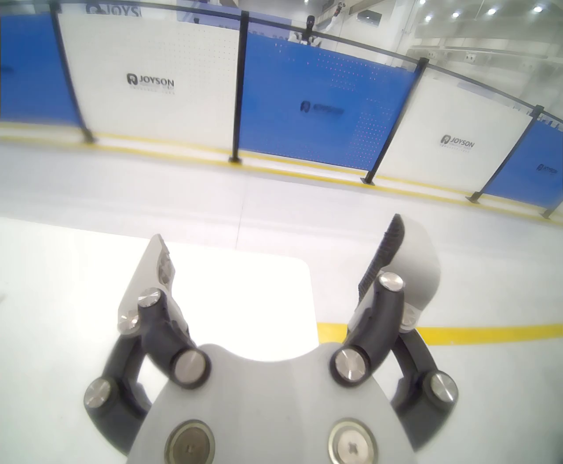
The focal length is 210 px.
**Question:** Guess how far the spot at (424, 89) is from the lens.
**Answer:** 171.8 cm.

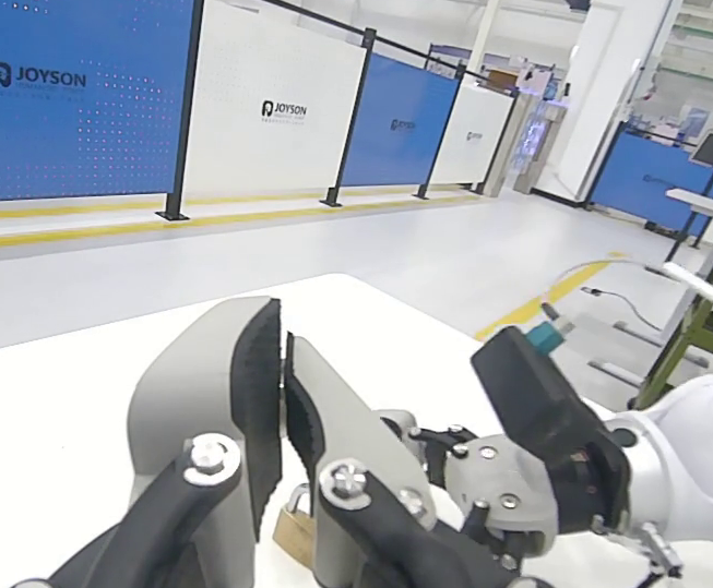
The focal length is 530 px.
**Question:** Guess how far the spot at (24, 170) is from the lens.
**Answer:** 213.9 cm.

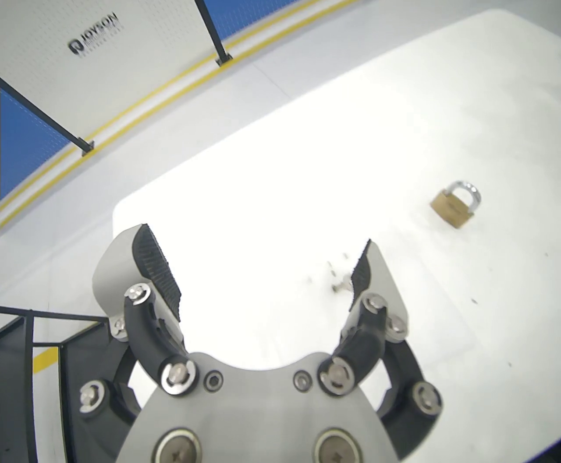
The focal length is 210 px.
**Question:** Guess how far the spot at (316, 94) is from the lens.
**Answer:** 40.5 cm.

